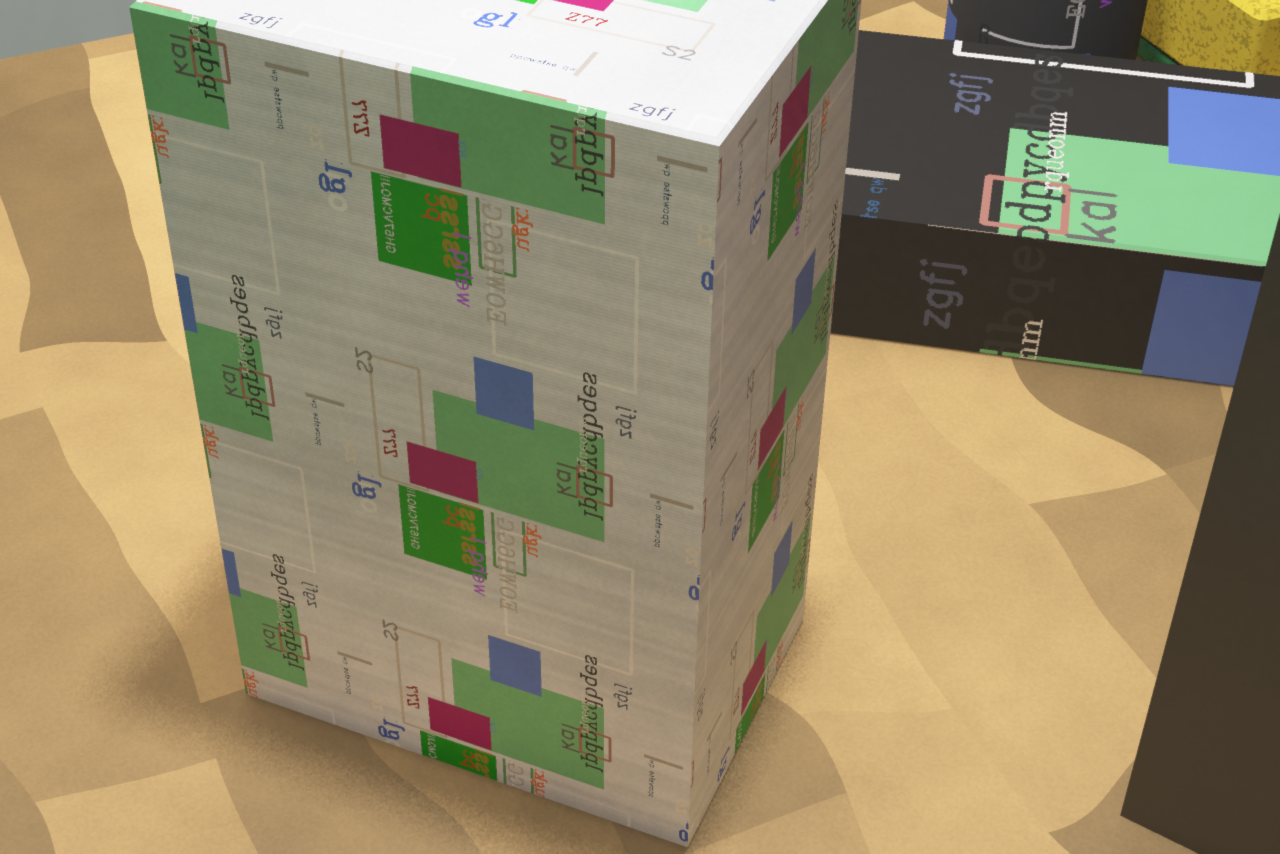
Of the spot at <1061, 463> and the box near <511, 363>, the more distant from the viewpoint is the spot at <1061, 463>.
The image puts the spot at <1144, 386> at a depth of 47.5 cm.
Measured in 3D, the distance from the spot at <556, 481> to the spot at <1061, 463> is 17.1 cm.
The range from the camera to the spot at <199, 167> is 31.1 cm.
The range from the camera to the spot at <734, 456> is 32.2 cm.
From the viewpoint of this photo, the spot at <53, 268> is 50.7 cm away.
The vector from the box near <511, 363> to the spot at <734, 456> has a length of 4.0 cm.
